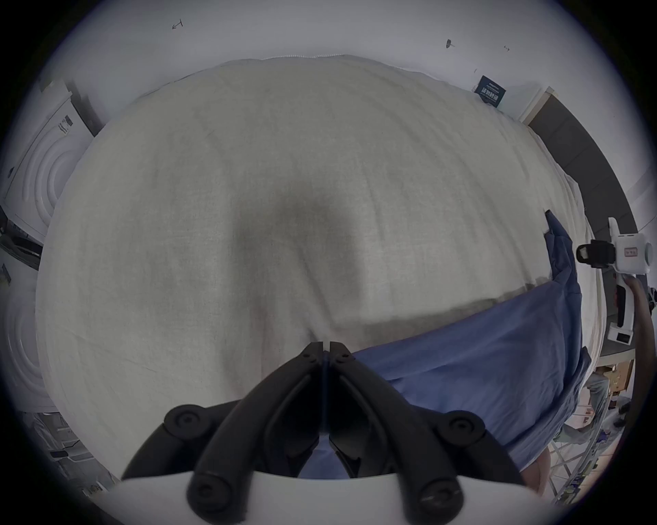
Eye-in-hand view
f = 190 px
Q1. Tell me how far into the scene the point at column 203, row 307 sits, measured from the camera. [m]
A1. 0.139 m.

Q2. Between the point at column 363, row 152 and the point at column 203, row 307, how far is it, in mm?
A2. Estimated: 235 mm.

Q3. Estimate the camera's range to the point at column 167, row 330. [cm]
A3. 12.9 cm from the camera.

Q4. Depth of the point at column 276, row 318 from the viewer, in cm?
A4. It's 14.3 cm away.

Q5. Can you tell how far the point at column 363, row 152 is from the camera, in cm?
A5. About 20.5 cm from the camera.

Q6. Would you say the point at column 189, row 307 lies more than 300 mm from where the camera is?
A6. Nope

